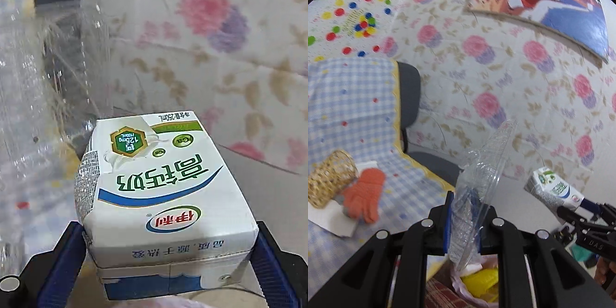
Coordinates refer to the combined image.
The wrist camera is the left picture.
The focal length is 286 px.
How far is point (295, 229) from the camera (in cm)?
56.0
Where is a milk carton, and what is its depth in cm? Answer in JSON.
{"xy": [163, 190], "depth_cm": 12.6}
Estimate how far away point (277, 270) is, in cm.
8.2
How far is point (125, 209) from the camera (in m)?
0.115
